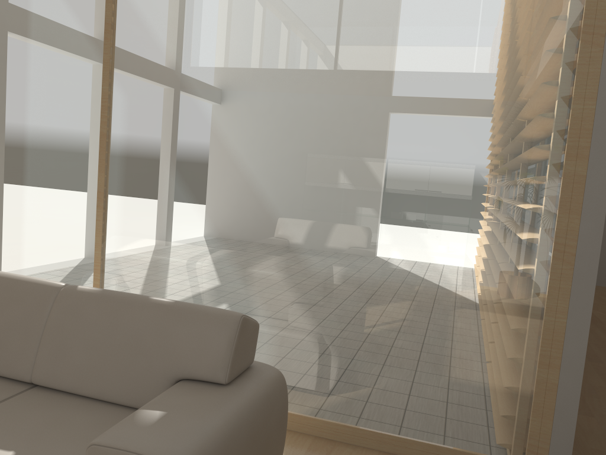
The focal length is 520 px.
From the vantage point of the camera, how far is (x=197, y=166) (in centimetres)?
301

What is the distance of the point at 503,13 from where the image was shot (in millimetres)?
2481

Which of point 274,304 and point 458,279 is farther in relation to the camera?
point 274,304

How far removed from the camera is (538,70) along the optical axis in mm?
2454

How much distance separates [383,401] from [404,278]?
0.68m

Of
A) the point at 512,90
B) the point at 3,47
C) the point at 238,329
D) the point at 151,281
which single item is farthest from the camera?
the point at 3,47

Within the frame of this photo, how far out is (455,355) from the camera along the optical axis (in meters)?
2.66

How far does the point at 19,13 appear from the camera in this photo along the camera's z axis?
333 cm

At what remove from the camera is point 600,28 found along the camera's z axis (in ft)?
7.76

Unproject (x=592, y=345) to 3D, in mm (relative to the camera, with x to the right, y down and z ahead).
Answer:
(2852, 1163, 5168)

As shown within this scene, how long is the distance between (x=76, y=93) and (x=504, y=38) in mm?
2473

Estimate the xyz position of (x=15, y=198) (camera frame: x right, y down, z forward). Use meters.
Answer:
(-1.88, -0.19, 3.44)

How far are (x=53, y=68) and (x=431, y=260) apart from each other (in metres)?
2.57

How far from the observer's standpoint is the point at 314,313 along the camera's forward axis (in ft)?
9.39

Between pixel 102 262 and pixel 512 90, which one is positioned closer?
pixel 512 90

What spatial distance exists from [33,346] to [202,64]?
5.56 feet

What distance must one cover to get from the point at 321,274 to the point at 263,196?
0.54 m

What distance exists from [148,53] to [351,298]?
5.99 feet

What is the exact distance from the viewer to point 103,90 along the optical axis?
3153 mm

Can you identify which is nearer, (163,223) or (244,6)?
(244,6)

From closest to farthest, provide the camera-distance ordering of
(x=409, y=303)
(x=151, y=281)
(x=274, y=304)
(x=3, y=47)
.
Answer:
(x=409, y=303) < (x=274, y=304) < (x=151, y=281) < (x=3, y=47)

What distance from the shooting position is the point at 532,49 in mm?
2456

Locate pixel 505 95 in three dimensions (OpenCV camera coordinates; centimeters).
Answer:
(96, -63, 250)
